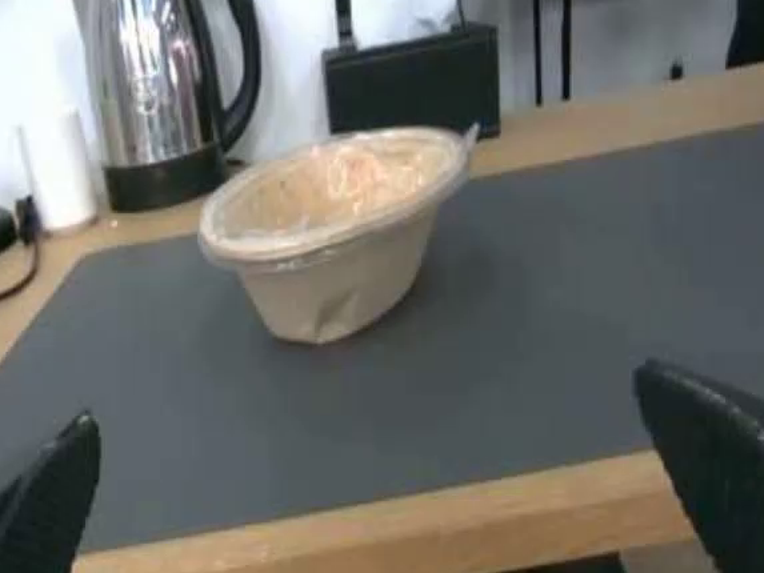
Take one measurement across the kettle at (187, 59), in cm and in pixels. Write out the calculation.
Real span ~ 20.0 cm
Edge pixels: (87, 71), (259, 52)
Span in pixels = sqrt((259 - 87)**2 + (71 - 52)**2) = 173 px
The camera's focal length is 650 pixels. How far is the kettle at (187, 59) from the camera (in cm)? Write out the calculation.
Depth = focal length * real span / span in pixels = 650 * 20.0 / 173 = 75.1 cm
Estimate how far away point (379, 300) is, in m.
0.37
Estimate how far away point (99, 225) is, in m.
0.72
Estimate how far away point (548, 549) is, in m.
0.23
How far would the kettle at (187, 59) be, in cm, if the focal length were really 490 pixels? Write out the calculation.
Depth = focal length * real span / span in pixels = 490 * 20.0 / 173 = 56.6 cm
